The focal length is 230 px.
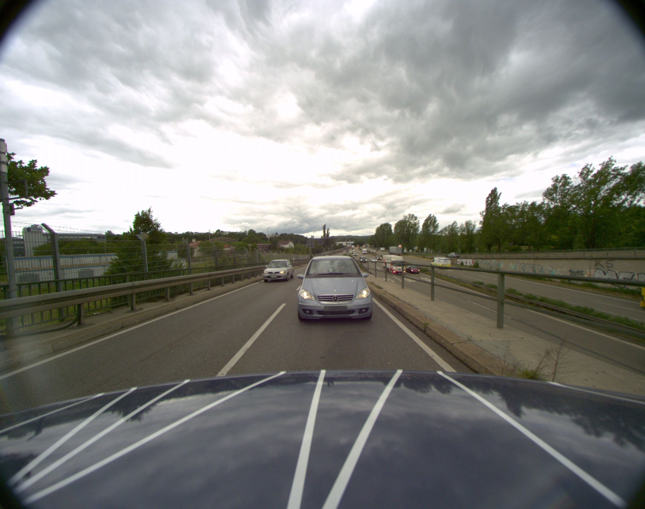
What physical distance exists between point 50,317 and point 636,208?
57716 millimetres

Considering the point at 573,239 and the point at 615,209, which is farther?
the point at 573,239

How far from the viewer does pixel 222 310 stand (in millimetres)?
7403

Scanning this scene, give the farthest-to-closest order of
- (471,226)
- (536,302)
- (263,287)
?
1. (471,226)
2. (536,302)
3. (263,287)

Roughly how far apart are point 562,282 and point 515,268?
8951 millimetres

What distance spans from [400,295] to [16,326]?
8.99m

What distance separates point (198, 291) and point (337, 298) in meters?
8.17

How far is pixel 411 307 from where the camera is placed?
6.38m

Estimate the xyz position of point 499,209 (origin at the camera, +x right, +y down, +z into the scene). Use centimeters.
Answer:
(4403, -1190, 5678)

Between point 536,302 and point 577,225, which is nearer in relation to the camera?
point 536,302

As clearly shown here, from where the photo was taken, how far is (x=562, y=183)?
146 ft

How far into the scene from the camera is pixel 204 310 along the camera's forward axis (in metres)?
7.50

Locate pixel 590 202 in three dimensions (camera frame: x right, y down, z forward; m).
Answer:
(51.92, -10.68, 44.11)

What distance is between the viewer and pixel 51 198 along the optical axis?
6.09 meters

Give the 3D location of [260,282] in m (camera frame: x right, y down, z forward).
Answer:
(-4.26, 1.74, 15.23)

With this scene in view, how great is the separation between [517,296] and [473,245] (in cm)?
6534

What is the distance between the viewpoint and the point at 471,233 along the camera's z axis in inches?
3057

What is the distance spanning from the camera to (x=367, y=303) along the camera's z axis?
503 centimetres

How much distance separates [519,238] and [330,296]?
197 ft

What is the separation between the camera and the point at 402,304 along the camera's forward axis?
669 cm

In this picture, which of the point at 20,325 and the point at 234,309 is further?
the point at 234,309

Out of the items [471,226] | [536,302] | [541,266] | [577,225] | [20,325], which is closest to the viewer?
[20,325]

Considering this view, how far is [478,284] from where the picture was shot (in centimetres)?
2965
